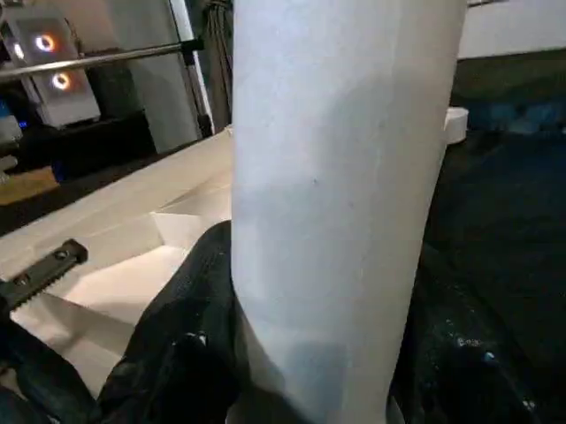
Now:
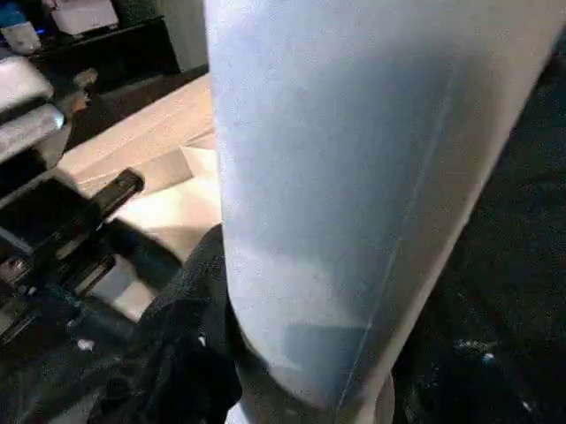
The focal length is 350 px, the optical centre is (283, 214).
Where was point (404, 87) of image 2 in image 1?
out of view
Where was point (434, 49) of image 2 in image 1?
out of view
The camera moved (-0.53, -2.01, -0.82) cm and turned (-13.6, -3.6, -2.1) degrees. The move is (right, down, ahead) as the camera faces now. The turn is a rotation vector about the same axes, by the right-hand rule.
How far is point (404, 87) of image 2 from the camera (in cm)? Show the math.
Match in image 1: out of view, so can't triangulate
Depth ≈ 3.9 cm
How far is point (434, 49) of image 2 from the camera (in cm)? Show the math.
Match in image 1: out of view, so can't triangulate
Depth ≈ 3.7 cm
